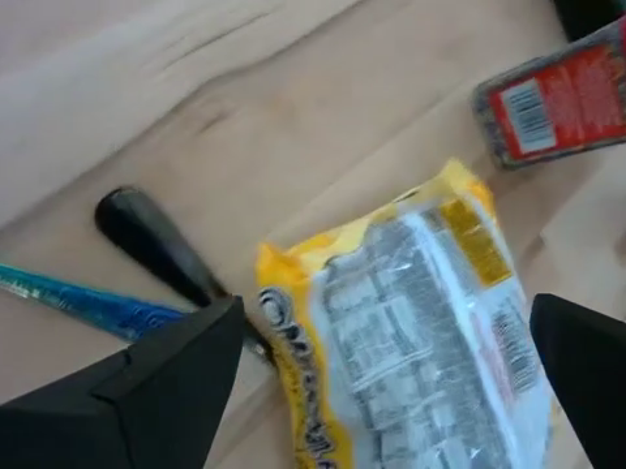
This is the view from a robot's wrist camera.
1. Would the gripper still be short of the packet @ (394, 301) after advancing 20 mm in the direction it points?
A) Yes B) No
A)
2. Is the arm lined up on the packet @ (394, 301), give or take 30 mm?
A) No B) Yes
B)
